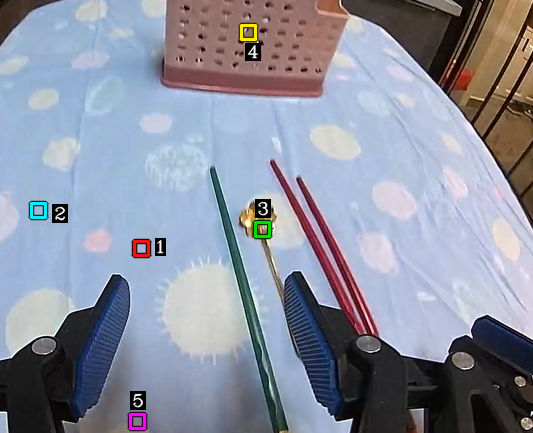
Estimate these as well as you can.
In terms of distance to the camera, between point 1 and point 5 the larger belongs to point 1.
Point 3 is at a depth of 24.3 cm.
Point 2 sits 20.7 cm from the camera.
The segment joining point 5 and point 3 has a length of 15.3 cm.
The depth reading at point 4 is 28.6 cm.
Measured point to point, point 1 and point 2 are 8.6 cm apart.
